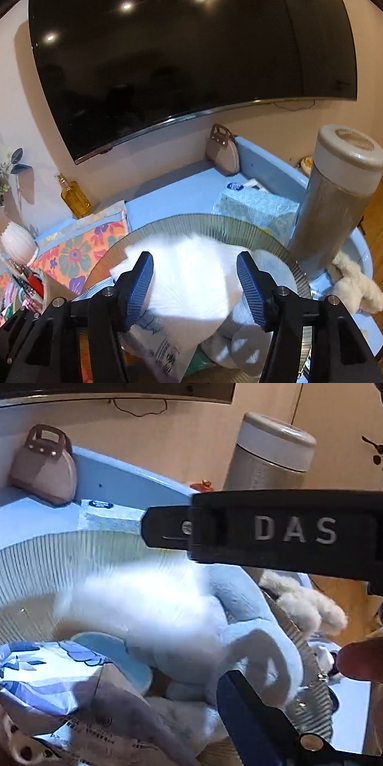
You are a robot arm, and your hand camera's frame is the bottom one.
deeper of point <173, 477> and the grey-blue plush at <224, 634>: point <173, 477>
the blue-and-white wipes pack at <63, 683> range from camera: 11.5 cm
viewer distance to point <194, 738>: 20.6 cm
